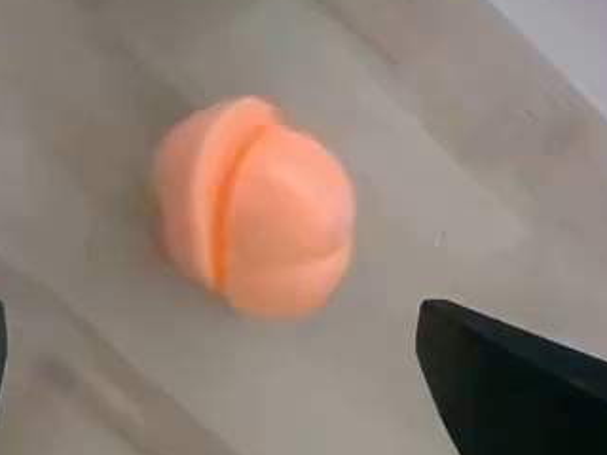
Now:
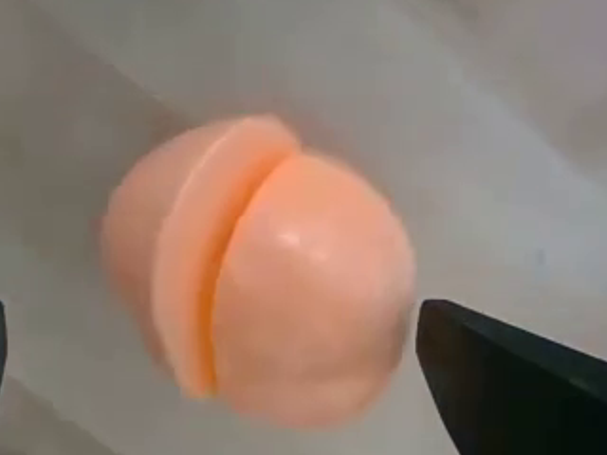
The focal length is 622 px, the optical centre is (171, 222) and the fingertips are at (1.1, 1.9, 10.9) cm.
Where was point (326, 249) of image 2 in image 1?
[298, 180]
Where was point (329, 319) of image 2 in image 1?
[300, 224]
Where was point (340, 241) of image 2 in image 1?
[307, 176]
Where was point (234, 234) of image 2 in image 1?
[238, 170]
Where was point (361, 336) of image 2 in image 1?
[320, 240]
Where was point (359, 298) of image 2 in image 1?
[317, 214]
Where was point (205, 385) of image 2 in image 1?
[215, 271]
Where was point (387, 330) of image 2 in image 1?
[338, 232]
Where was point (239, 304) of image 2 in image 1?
[242, 212]
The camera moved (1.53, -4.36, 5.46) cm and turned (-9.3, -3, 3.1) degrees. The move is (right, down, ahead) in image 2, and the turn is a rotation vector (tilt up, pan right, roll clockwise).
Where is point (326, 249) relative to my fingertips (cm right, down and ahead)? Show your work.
Match in image 1: (298, 180)
Lens distortion: small
Without the rotation = (298, 180) rotated by (9.3, 3, -3.1) degrees = (331, 67)
Shift in y = 67 - 249 = -182 px
Pixels from centre = 67 - 222 = -155 px
Depth = (focal length · move down - pixels from centre · move ahead) / shift = (622 · (-4.36) - (-155) · 5.46) / (-182) = (-2711.92 - (-846.3)) / (-182) = -1865.62 / (-182) = 10.3 cm
Right of the camera = (x - centre x) · depth / focal length = (326 - 171) · 10.3 / 622 = 2.6 cm
Down from the camera = (y - centre y) · depth / focal length = (249 - 222) · 10.3 / 622 = 0.4 cm
Offset = (right, down, depth) - fingertips = (2.6, 0.4, 10.3) - (1.1, 1.9, 10.9) = (1.5, -1.5, -0.6) cm
Between the fingers? maybe
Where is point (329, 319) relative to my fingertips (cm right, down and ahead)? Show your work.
Match in image 1: (300, 224)
Lens distortion: small
Without the rotation = (300, 224) rotated by (9.3, 3, -3.1) degrees = (334, 113)
Shift in y = 113 - 319 = -206 px
Pixels from centre = 113 - 222 = -109 px
Depth = (focal length · move down - pixels from centre · move ahead) / shift = (622 · (-4.36) - (-109) · 5.46) / (-206) = (-2711.92 - (-595.14)) / (-206) = -2116.78 / (-206) = 10.3 cm
Right of the camera = (x - centre x) · depth / focal length = (329 - 171) · 10.3 / 622 = 2.6 cm
Down from the camera = (y - centre y) · depth / focal length = (319 - 222) · 10.3 / 622 = 1.6 cm
Offset = (right, down, depth) - fingertips = (2.6, 1.6, 10.3) - (1.1, 1.9, 10.9) = (1.5, -0.3, -0.6) cm
Between the fingers? yes
